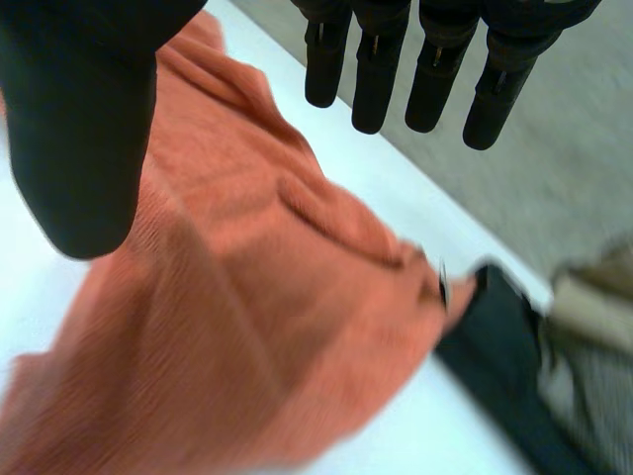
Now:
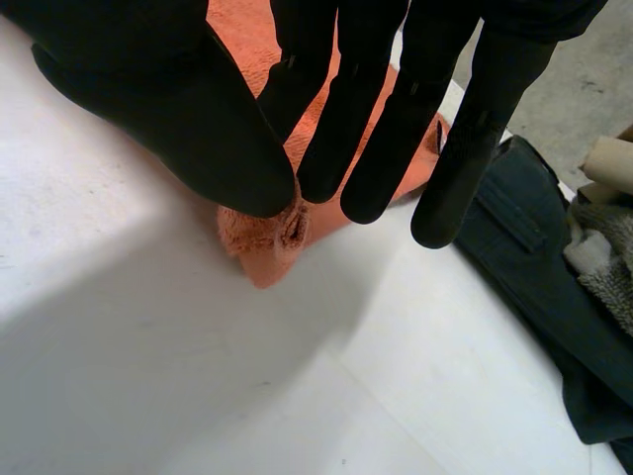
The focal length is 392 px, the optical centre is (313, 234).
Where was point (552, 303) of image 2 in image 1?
[530, 432]
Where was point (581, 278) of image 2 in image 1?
[552, 413]
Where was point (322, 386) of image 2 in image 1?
out of view
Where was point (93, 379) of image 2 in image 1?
out of view
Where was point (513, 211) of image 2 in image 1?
[493, 348]
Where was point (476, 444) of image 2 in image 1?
out of view
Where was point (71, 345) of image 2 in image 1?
out of view
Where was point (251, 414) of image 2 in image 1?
out of view
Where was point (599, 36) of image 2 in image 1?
[555, 156]
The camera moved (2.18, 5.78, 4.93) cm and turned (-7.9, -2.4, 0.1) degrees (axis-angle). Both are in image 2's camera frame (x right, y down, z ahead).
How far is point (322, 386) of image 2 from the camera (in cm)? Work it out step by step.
Same point in image 1: out of view, so can't triangulate
Depth ≈ 15.3 cm
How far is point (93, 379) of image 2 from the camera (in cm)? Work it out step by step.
Same point in image 1: out of view, so can't triangulate
Depth ≈ 11.9 cm
